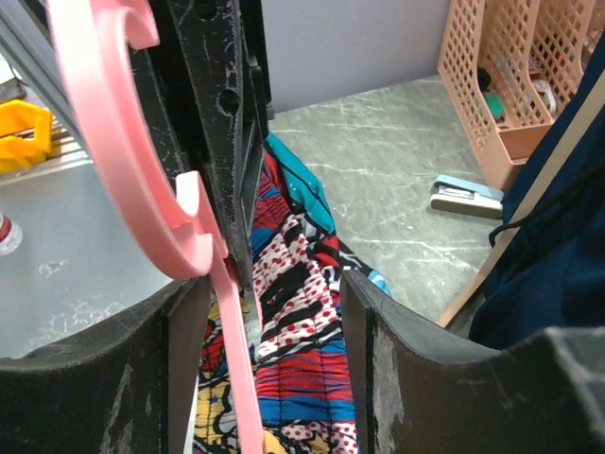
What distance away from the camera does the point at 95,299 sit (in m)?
0.630

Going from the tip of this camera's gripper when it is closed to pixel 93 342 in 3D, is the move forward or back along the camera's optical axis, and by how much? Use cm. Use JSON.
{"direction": "back", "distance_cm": 6.8}

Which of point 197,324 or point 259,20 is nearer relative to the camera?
point 197,324

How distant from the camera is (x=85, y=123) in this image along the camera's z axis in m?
0.065

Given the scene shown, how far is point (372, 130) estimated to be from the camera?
74.7cm

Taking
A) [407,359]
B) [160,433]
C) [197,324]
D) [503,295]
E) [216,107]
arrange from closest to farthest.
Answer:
[407,359] → [160,433] → [197,324] → [216,107] → [503,295]

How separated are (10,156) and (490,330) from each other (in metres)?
0.866

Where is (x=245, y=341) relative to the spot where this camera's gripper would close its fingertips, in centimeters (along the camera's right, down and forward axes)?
(-1.2, 2.5, 0.5)

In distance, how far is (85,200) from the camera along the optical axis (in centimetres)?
73.4

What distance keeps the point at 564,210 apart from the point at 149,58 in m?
0.392

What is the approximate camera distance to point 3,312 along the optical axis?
2.087 ft

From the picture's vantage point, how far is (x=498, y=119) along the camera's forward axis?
72.4 cm

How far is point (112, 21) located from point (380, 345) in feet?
0.259

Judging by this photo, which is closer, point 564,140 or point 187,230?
point 187,230

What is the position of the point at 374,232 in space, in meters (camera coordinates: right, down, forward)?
(0.112, 0.008, 0.642)

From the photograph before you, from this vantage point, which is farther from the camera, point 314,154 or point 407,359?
point 314,154

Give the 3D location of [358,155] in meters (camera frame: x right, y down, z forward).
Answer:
(0.098, -0.125, 0.722)

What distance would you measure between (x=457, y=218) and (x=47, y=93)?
0.682 m

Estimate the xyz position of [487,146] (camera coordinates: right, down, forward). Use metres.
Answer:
(0.289, -0.127, 0.646)

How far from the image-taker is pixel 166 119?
0.483 feet

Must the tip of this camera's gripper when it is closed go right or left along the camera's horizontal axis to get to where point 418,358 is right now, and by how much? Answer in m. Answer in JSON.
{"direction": "right", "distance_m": 0.027}

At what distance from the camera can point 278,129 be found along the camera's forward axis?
776 millimetres

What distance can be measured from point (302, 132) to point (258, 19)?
598 mm

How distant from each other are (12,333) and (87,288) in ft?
0.418

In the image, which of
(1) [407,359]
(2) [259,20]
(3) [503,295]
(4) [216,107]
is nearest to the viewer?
(1) [407,359]

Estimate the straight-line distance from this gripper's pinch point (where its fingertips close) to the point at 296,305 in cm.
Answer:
5.6

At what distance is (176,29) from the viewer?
5.38 inches
